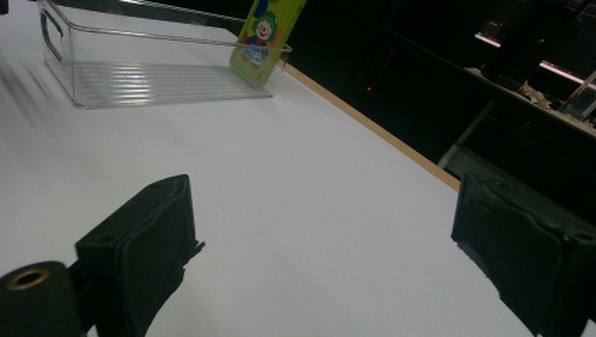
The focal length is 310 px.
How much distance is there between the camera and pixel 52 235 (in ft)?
0.577

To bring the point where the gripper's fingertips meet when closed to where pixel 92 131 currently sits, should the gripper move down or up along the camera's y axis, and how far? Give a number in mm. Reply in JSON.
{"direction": "up", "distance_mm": 37}

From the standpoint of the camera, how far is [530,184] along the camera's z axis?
149.9cm

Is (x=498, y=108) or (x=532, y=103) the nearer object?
(x=532, y=103)

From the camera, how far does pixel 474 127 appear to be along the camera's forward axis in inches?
59.12

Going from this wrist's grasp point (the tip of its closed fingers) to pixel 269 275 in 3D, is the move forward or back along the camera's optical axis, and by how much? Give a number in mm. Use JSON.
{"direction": "forward", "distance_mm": 96}

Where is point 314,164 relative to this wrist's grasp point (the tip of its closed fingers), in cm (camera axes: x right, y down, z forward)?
(1.0, -1.0, 23.1)

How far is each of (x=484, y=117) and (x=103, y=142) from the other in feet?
5.386

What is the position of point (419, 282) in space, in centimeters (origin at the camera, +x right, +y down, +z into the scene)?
(10.3, 9.7, 25.8)

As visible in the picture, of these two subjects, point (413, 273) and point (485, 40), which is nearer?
point (413, 273)

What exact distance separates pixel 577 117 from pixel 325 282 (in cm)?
131.9

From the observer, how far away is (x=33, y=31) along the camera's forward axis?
1.119 feet

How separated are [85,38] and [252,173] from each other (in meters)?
0.174

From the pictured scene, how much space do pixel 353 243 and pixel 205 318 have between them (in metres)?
0.139

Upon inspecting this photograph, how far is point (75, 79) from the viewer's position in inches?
10.36

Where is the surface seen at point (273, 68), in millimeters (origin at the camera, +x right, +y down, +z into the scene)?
(-33, -139, 423)

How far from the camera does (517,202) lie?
0.072 m

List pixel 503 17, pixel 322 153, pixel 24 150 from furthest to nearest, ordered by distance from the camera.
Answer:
pixel 503 17
pixel 322 153
pixel 24 150

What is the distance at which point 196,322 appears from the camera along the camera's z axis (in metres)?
0.167

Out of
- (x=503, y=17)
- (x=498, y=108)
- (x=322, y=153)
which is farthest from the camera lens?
(x=498, y=108)

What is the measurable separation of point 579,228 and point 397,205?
0.285m

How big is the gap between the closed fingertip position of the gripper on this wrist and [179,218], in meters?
0.051

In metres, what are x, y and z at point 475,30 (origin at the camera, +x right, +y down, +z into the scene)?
(0.821, -0.636, 1.396)

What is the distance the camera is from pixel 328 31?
61.34 inches

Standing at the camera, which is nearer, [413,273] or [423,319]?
[423,319]

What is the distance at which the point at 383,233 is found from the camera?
292mm

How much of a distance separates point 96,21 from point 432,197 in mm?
442
